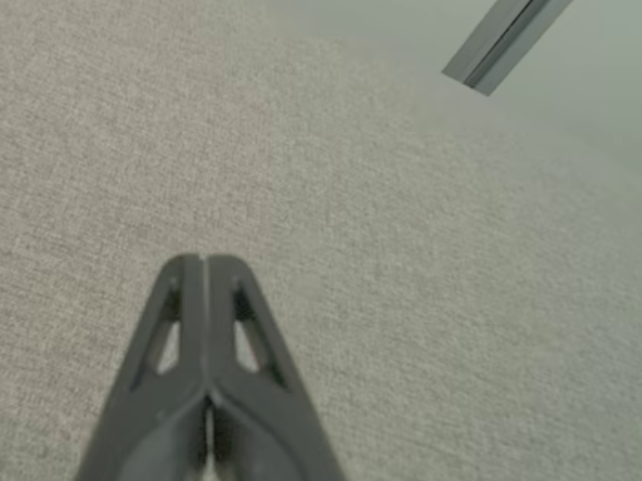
If you measured straight from the spot at pixel (254, 131) to the spot at pixel (443, 126) with a ruler, what would you get (centimeters)? A rough figure will do. Reply in plain English.

My estimate is 13 centimetres.

What's the distance from my viewpoint to the spot at pixel (627, 132) (centimeters)? A rough figure will do. Reply in plain English.

Maybe 85 centimetres.

Am I right that the spot at pixel (500, 189) is closer to the camera than the spot at pixel (254, 131), or not? Write 1 for yes and 0 for no.

0

How much distance separates the camera from the spot at pixel (122, 178) (centimeters)? A rough figure will do. Reply in plain English.

It's about 23 centimetres away.

What's the straight distance from the spot at pixel (265, 245) over to the spot at pixel (559, 257) (centimeters)? A rough figure will do. Reply in plain English.

About 16 centimetres apart.

